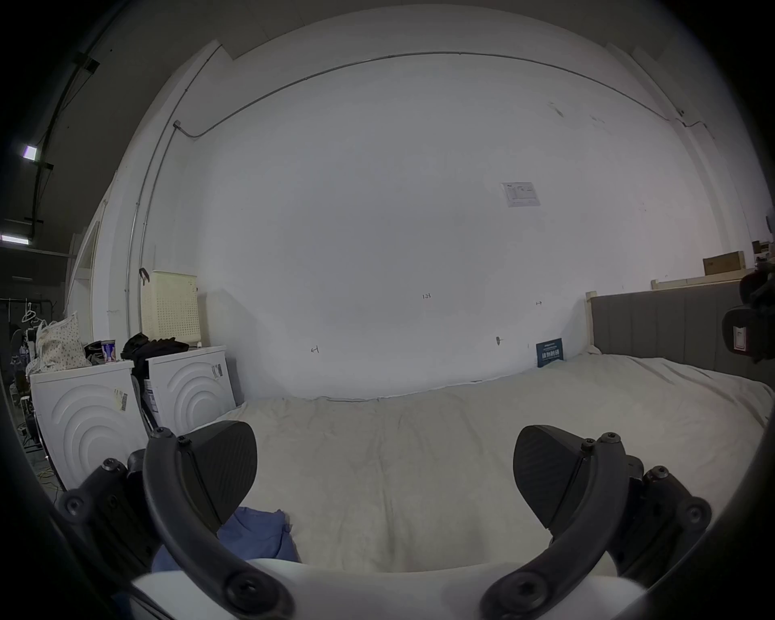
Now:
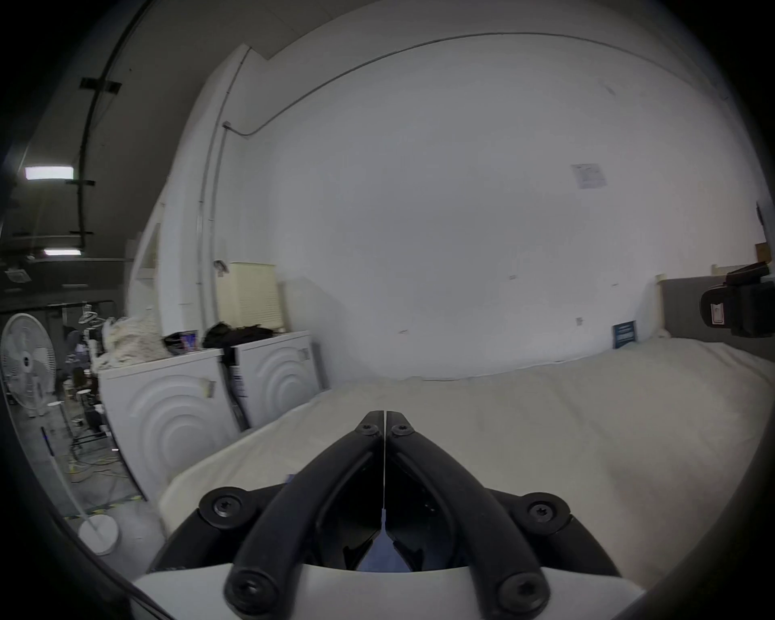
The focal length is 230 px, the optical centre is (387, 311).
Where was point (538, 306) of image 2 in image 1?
[453, 325]
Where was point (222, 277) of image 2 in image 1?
[144, 285]
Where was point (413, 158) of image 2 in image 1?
[338, 173]
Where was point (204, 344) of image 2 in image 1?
[122, 355]
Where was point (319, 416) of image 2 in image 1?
hidden
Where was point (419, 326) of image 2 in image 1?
[330, 344]
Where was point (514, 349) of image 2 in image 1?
[428, 369]
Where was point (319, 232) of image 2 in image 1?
[240, 244]
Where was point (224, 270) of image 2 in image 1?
[147, 279]
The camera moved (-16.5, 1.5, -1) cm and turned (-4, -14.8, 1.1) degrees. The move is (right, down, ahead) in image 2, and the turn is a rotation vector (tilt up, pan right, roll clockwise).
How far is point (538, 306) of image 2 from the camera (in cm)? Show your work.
Same point in image 1: (453, 325)
Lens distortion: too large to triangulate
Depth ≈ 102.7 cm
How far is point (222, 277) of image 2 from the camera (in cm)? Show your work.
Same point in image 1: (144, 285)
Lens distortion: too large to triangulate
Depth ≈ 122.1 cm
